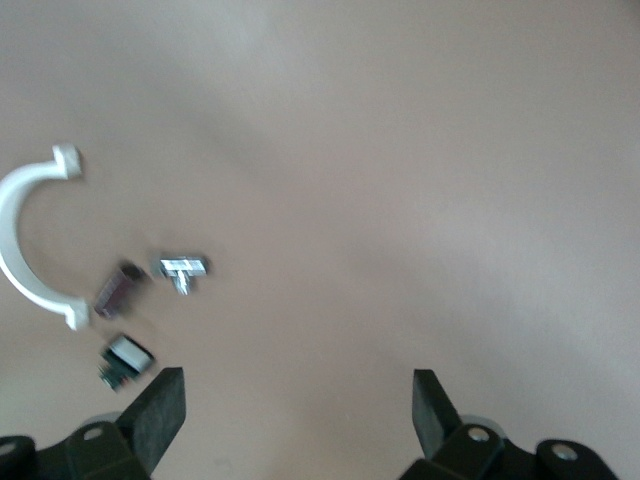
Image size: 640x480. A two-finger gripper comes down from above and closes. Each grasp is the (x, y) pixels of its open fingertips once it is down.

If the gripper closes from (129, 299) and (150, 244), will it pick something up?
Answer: No

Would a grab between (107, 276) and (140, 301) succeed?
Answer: Yes

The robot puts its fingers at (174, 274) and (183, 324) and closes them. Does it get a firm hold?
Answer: No

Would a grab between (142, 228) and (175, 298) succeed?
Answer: No

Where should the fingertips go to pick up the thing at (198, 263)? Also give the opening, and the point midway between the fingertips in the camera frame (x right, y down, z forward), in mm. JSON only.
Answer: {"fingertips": [[163, 289], [206, 244]], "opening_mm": 76, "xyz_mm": [-154, 26, 431]}

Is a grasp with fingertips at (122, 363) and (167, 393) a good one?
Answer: No

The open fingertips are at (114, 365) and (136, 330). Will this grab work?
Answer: Yes

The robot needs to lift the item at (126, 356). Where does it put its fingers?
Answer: [[111, 337], [155, 370]]

